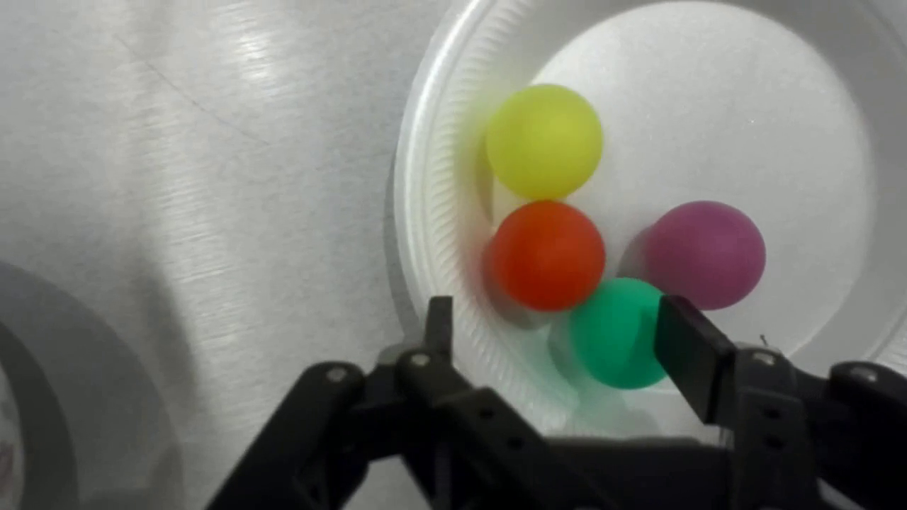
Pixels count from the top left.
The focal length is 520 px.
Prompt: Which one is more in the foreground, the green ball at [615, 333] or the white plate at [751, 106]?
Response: It's the green ball.

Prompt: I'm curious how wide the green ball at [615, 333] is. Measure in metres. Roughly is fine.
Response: 0.03 metres, roughly.

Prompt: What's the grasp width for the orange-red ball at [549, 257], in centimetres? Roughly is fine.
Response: About 4 centimetres.

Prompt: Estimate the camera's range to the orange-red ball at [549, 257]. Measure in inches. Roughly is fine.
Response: Looks like 6 inches.

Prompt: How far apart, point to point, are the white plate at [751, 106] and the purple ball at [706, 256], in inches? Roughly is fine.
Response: Looks like 3 inches.

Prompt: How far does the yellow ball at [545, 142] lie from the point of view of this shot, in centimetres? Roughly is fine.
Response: I'd estimate 16 centimetres.

